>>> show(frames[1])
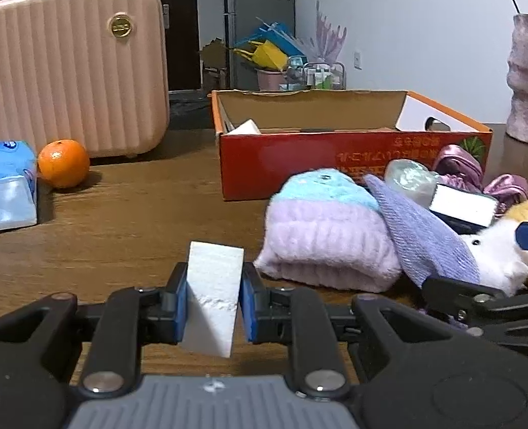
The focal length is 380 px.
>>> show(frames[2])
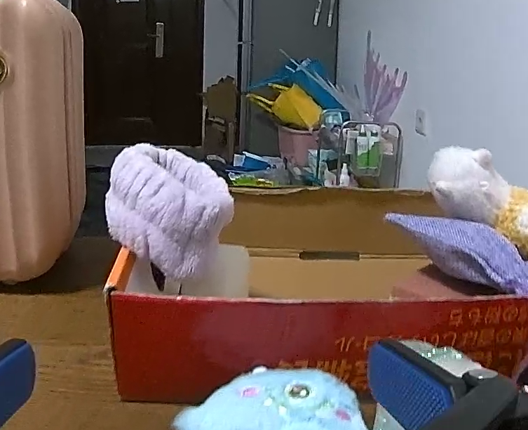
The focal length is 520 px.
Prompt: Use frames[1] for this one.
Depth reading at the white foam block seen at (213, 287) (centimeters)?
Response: It's 13 centimetres away.

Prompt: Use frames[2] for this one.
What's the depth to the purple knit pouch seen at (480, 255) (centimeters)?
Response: Approximately 33 centimetres.

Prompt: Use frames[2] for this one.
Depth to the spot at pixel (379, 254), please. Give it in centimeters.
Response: About 50 centimetres.

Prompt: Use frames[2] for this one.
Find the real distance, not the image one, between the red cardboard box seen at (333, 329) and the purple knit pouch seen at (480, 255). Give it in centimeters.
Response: About 13 centimetres apart.

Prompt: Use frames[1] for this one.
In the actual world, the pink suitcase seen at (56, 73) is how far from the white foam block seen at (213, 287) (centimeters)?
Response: Roughly 40 centimetres.

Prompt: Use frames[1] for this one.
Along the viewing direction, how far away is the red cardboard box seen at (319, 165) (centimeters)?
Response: Maybe 38 centimetres.

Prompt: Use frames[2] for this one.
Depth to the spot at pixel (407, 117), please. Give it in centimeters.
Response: That's 194 centimetres.

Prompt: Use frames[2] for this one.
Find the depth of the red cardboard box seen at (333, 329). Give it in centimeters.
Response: It's 27 centimetres away.

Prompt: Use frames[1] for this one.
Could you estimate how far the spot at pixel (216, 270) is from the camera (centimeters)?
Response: Somewhere near 13 centimetres.

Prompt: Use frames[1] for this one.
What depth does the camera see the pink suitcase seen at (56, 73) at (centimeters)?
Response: Roughly 39 centimetres from the viewpoint.

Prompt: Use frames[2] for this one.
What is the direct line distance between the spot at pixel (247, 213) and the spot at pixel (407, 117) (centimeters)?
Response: It's about 161 centimetres.

